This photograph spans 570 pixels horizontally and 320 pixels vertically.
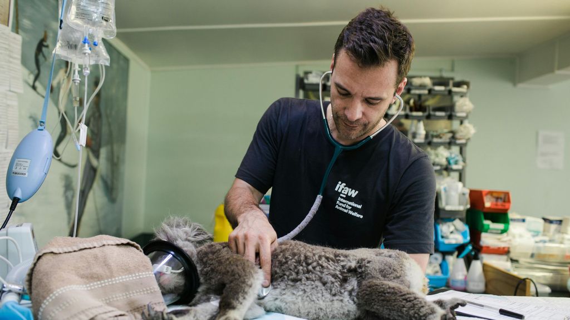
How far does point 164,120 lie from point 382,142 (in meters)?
3.95

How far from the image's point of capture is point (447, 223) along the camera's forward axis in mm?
3652

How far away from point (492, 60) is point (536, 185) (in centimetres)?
162

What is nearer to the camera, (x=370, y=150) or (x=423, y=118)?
(x=370, y=150)

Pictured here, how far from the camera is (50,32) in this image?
258 cm

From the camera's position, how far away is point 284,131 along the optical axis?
1.51m

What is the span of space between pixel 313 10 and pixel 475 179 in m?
2.91

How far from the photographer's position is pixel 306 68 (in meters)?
4.80

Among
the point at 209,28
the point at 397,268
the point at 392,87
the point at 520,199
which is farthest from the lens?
the point at 520,199

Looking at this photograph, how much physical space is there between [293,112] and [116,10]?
2.27m

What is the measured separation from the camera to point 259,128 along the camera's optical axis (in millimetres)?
1561

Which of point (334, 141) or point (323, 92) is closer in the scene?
point (334, 141)

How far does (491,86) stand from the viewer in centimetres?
467

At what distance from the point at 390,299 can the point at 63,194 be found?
9.16 ft

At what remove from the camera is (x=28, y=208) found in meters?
2.36

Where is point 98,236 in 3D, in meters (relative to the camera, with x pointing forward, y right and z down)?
(0.84, -0.41, 0.17)

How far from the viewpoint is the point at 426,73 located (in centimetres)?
473

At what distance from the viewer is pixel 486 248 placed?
3.64 m

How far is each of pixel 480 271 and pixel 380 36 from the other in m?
3.08

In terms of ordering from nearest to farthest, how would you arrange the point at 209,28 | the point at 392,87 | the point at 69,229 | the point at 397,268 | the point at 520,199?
the point at 397,268 → the point at 392,87 → the point at 69,229 → the point at 209,28 → the point at 520,199

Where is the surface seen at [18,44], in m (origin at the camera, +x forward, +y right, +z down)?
(2.15, -1.51, -0.66)

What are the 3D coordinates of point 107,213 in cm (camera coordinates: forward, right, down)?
(368, -172, 52)
